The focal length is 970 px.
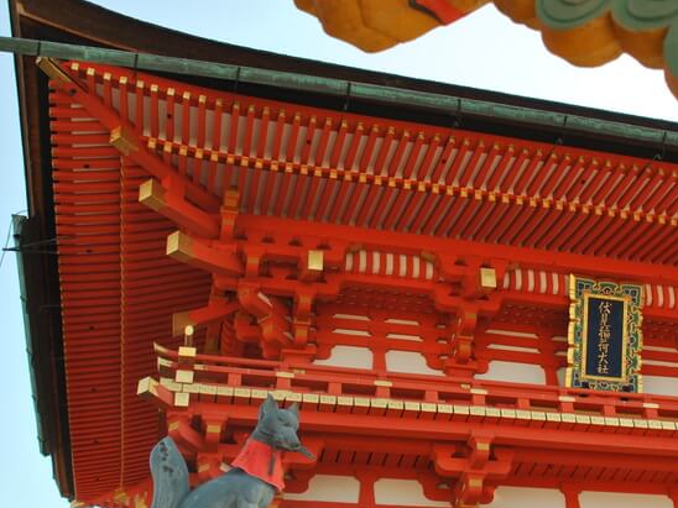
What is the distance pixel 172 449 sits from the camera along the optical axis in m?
7.25

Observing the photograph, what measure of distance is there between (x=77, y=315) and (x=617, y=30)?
10824 millimetres

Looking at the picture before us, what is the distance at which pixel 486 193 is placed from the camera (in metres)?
10.2

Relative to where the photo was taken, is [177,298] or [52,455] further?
[52,455]

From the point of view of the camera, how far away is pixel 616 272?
11.0m

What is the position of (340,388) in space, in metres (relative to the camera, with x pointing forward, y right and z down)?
(9.59, 0.02, 1.32)

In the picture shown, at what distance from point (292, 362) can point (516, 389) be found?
2.33 meters

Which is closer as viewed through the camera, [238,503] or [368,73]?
[238,503]

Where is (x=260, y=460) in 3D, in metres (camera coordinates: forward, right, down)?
(7.21, -0.57, 1.51)

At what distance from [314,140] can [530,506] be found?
4.37 meters

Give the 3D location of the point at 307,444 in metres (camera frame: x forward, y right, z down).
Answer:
(9.50, -0.30, 1.84)

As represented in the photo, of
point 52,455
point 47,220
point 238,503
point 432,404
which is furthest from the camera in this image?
point 52,455

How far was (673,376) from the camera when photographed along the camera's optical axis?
11301 millimetres

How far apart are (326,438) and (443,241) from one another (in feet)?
8.52

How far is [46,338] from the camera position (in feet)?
43.8

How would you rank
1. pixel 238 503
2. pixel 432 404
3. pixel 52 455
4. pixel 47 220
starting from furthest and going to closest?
pixel 52 455 > pixel 47 220 > pixel 432 404 > pixel 238 503

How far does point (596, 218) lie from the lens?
1062 centimetres

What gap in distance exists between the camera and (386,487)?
32.2 feet

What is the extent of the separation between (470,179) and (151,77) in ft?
10.9

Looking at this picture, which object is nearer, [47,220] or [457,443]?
[457,443]

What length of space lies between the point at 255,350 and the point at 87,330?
2.40 metres

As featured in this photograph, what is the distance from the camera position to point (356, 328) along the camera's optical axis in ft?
35.8

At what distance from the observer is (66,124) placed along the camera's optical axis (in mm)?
9840
